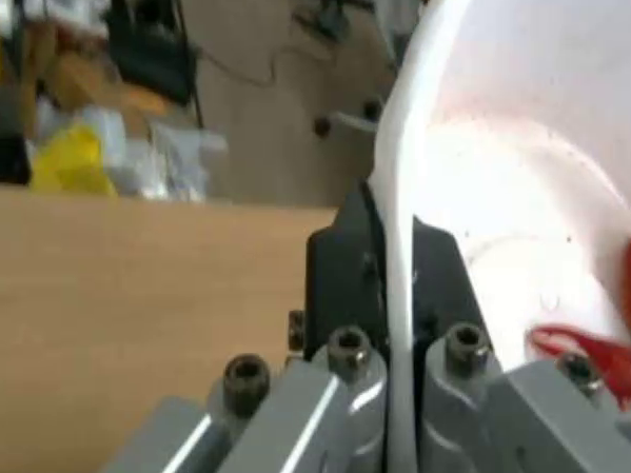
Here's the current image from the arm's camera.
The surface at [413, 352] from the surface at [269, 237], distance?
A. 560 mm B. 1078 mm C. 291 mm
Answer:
A. 560 mm
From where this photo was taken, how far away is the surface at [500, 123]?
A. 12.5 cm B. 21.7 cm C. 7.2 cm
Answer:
B. 21.7 cm
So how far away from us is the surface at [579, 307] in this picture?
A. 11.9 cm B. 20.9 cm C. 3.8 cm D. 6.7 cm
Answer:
B. 20.9 cm
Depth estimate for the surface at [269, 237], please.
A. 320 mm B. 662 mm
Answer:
B. 662 mm
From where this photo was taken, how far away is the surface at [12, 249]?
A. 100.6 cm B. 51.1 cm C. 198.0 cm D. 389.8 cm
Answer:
B. 51.1 cm
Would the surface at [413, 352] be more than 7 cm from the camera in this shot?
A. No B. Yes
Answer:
B. Yes
